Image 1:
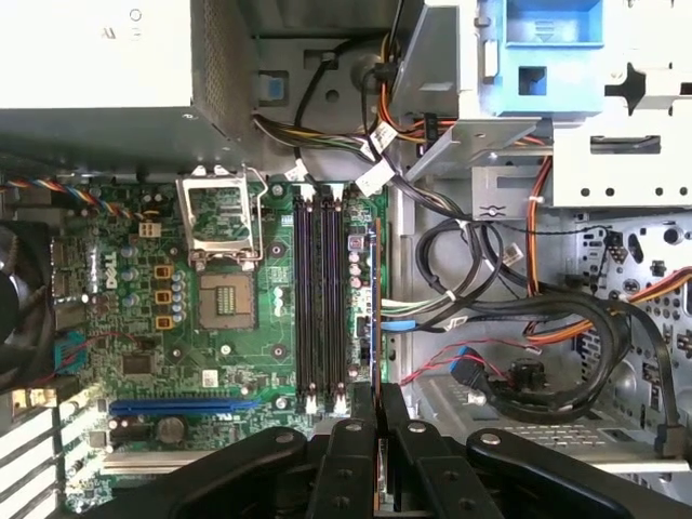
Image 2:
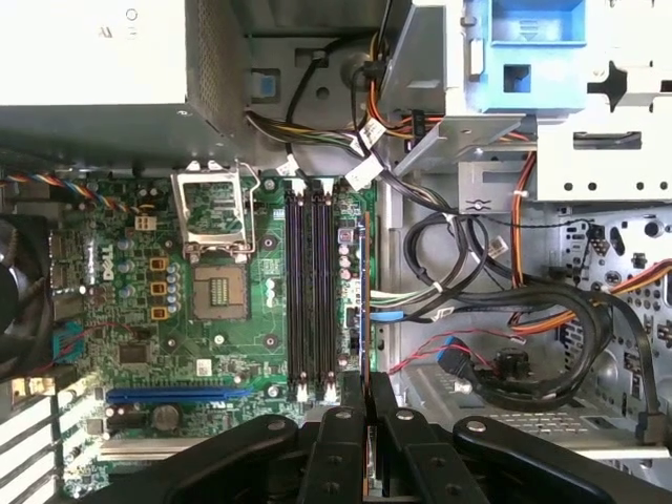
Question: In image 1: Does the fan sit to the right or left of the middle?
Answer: left

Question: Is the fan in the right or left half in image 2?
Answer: left

